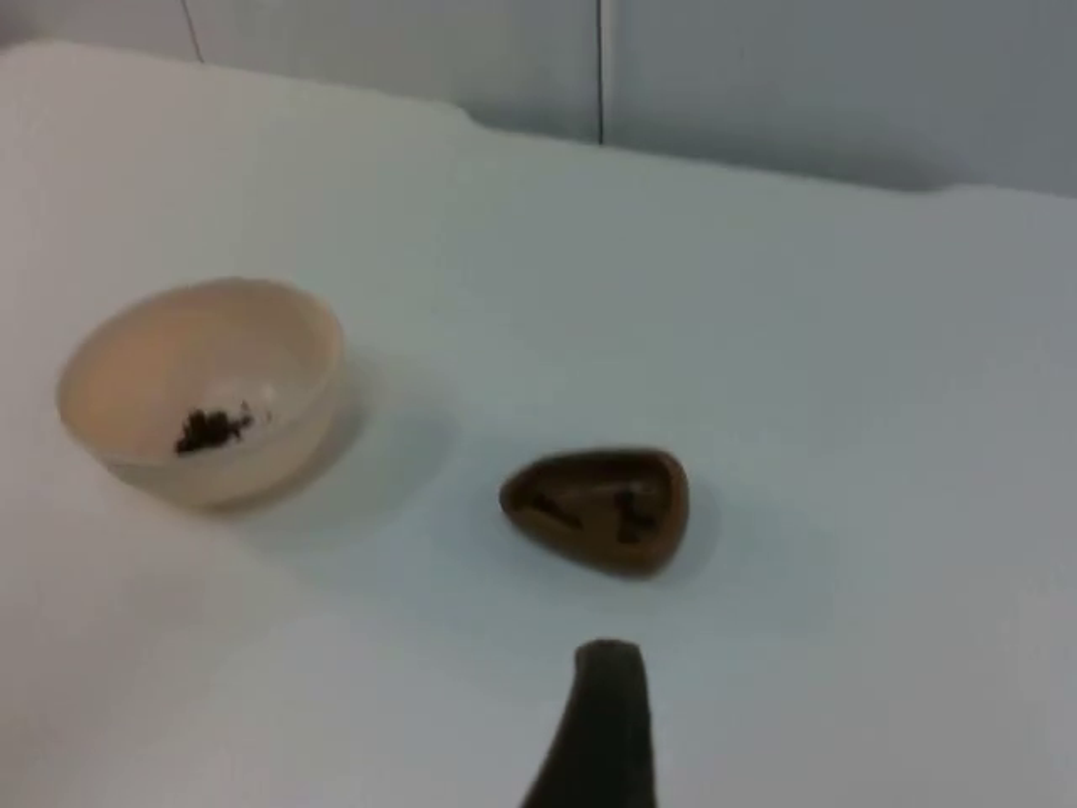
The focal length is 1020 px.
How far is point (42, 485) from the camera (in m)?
0.571
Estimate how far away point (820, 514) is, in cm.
52.0
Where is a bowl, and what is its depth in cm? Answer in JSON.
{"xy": [204, 388], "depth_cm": 59.7}
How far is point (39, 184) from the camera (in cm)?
81.3
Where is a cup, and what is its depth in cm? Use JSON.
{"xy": [598, 507], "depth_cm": 52.6}
